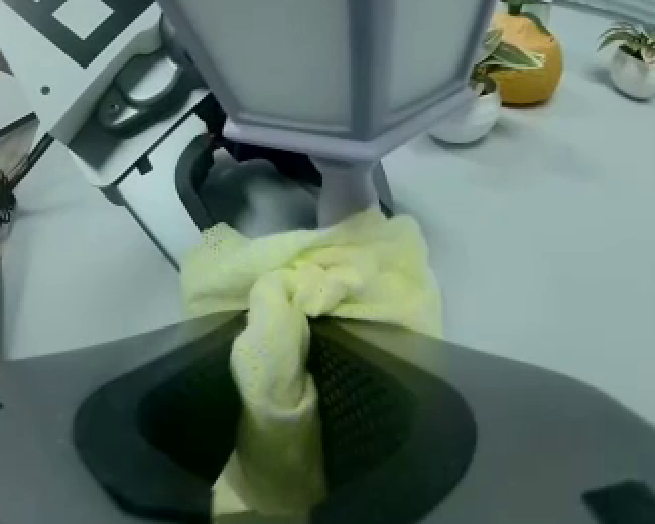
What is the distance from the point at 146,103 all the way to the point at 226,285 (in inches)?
3.48

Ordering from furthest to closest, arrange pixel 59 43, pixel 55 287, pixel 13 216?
pixel 13 216
pixel 55 287
pixel 59 43

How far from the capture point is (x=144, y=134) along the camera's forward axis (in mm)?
114

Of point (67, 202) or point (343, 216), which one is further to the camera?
point (67, 202)

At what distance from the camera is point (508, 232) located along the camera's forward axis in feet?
0.560

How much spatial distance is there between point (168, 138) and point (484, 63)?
0.191 m

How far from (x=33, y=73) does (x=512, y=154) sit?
29.1 cm

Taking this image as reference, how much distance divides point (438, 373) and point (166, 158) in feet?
0.428

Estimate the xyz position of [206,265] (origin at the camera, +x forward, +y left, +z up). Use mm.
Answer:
(101, 41, -2)

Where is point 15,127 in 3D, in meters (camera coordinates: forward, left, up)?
(1.896, 3.164, 1.103)

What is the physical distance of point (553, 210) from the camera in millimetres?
174

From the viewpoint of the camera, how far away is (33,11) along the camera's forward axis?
0.053 m

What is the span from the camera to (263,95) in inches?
2.16

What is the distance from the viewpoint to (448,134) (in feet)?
0.648

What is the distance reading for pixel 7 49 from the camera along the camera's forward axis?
0.061 meters

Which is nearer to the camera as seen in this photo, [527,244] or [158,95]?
[158,95]

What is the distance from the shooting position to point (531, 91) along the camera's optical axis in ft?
0.714

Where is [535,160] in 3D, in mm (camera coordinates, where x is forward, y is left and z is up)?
(198, -155, 64)

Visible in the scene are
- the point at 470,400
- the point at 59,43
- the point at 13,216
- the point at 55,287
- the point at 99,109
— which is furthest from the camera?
the point at 13,216

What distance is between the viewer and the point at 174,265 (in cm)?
12.8

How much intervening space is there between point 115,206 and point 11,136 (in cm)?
368.3

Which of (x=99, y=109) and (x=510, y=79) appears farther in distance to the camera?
(x=510, y=79)
